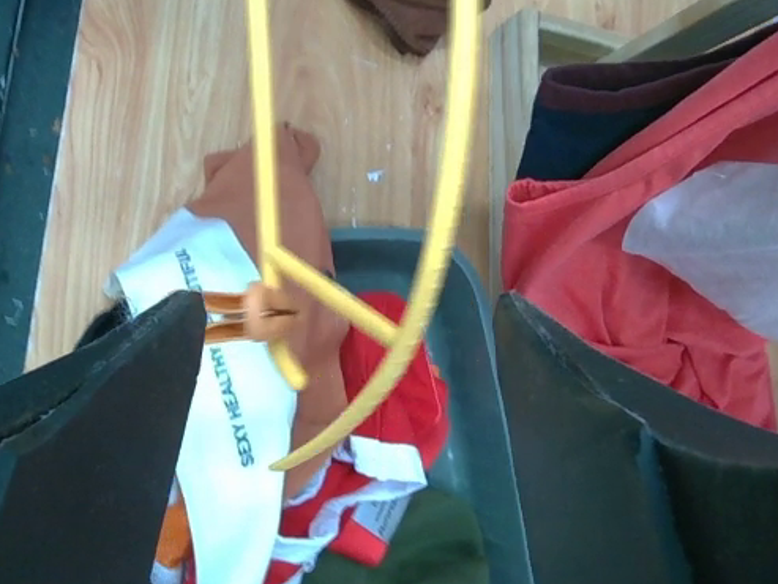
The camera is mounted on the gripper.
Which way, up or down in the image, would the grey tray located at (374,250) have to slide to end up at the dark green cloth located at (430,572)?
down
Which horizontal direction in the frame should the gripper slide to get away from the dark green cloth located at (430,572)?
left
Assess: does a 0.4 m forward motion of the gripper leave the fingertips short of the grey tray located at (374,250)? (yes/no)
No.
